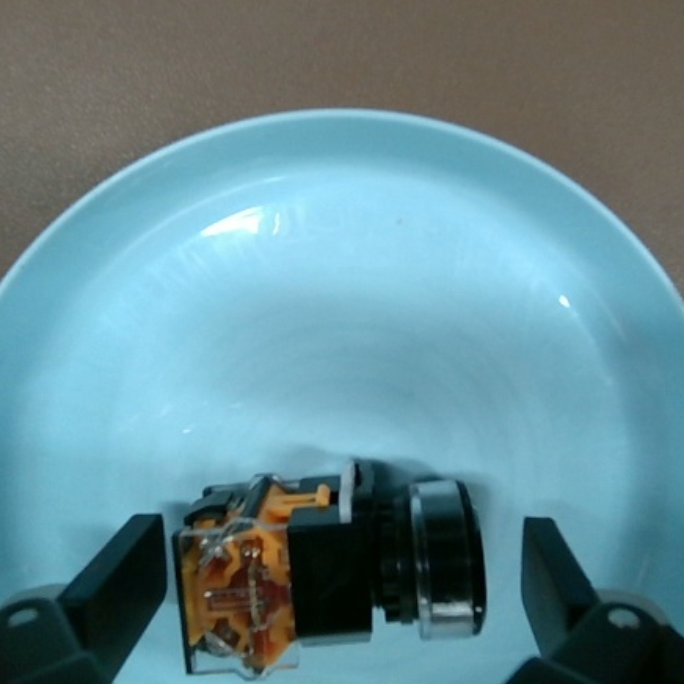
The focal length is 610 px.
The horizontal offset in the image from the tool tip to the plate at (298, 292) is 1.0cm left.
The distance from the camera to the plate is 14.8cm.
